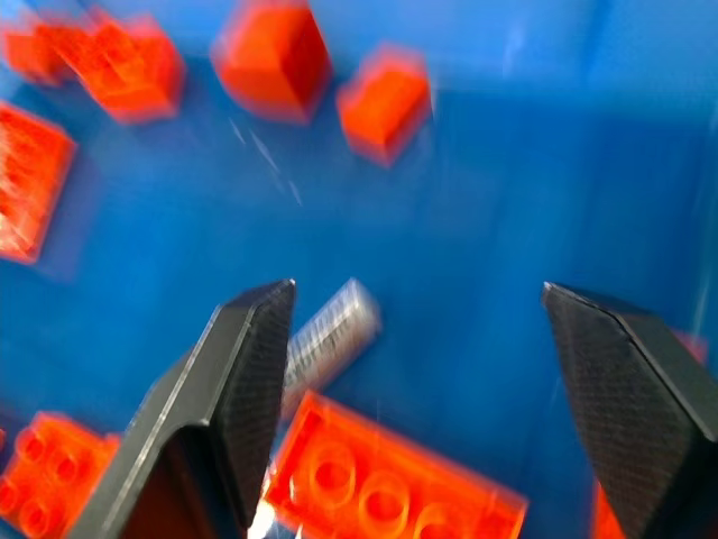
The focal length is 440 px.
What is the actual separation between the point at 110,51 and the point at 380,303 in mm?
169

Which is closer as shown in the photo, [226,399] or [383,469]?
[226,399]

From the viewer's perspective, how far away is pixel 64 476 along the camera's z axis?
13.2 centimetres

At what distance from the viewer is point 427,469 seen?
10.3 cm

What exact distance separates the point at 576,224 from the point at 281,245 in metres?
0.098

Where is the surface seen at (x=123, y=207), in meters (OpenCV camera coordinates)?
(-0.098, -0.027, 0.188)

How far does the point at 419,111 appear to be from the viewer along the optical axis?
0.159 meters

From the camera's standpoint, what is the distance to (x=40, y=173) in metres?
0.197

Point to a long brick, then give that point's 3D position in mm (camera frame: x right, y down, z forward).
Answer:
(393, 484), at (9, 51, 103)

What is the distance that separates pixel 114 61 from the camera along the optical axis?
19.5cm

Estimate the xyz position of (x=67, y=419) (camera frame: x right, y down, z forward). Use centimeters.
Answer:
(-10.2, 5.3, 15.6)

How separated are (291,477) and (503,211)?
0.330 feet

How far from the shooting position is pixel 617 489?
72 millimetres

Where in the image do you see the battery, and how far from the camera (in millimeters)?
[327,337], 133 millimeters

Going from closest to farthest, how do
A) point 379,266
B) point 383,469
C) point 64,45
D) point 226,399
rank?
point 226,399
point 383,469
point 379,266
point 64,45

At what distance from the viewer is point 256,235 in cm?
16.5

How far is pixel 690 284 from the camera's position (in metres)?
0.121

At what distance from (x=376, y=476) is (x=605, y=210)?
102 mm
